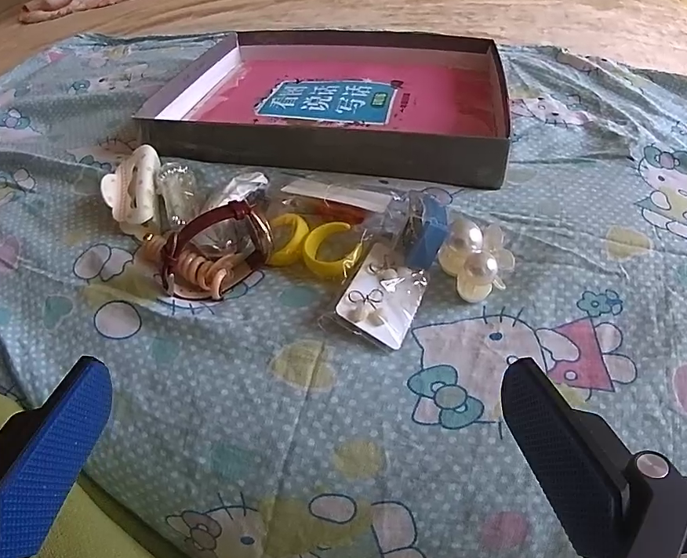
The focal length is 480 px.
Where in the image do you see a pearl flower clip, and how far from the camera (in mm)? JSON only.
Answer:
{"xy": [477, 258], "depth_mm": 264}

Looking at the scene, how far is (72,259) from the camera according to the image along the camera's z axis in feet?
1.01

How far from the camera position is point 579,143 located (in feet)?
1.23

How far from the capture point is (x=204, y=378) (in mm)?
249

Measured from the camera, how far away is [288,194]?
0.31 m

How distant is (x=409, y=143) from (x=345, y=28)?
0.37 m

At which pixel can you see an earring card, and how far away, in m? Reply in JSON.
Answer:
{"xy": [379, 302], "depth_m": 0.264}

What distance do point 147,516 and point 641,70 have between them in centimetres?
67.7

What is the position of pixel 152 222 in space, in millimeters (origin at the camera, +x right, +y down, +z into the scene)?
(-134, -38, 318)

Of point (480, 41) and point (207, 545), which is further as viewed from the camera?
point (480, 41)

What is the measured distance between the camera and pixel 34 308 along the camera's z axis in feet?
0.94

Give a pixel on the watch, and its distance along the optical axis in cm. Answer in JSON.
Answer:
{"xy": [226, 228], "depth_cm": 29.1}

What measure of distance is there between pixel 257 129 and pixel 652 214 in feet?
0.99

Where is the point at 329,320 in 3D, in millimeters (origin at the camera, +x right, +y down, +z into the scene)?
(-7, 23, 267)

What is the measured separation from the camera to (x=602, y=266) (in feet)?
0.90

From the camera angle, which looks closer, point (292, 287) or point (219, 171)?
point (292, 287)

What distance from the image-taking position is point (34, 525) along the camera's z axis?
0.228ft

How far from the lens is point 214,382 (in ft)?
0.81

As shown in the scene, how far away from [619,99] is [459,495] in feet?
1.46

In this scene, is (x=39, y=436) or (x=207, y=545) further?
(x=207, y=545)
